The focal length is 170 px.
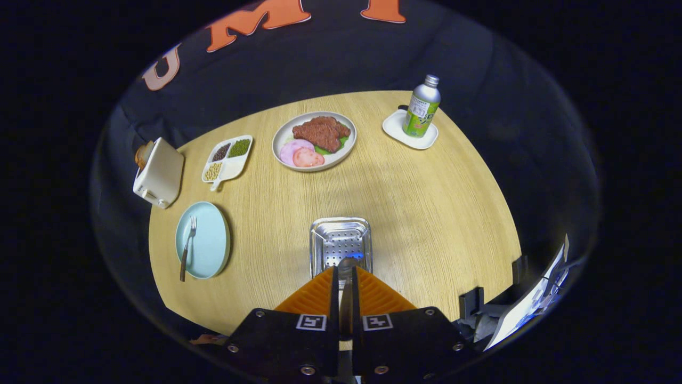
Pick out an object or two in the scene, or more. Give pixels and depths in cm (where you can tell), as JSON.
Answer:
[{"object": "spoon", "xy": [346, 266]}, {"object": "holder", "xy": [341, 242], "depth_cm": 26.9}, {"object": "white tray", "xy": [397, 128], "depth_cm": 38.6}, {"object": "bottle", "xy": [422, 106], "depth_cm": 28.1}, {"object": "blue plate", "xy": [210, 246], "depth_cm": 28.7}, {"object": "fork", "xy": [185, 252]}]

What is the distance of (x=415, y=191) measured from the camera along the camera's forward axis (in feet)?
1.040

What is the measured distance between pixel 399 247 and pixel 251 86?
2.325 ft

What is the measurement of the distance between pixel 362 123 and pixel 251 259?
0.438m

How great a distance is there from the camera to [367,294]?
3.79 inches

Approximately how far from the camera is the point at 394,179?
331 millimetres

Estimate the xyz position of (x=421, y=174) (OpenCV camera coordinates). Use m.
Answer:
(0.157, -0.058, 0.333)

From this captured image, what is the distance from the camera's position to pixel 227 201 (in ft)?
1.106

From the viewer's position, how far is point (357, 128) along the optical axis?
0.401m

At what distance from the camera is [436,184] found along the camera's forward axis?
0.319 m

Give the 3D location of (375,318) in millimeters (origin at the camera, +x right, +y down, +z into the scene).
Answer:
(15, 66, 64)

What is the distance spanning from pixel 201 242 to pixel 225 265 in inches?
3.76

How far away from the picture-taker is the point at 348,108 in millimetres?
447

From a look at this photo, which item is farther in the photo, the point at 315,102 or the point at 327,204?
the point at 315,102

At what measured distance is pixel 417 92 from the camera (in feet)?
0.846

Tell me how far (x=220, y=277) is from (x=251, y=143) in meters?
0.383

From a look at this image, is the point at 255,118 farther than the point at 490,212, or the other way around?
the point at 255,118

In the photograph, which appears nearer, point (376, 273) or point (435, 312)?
point (435, 312)
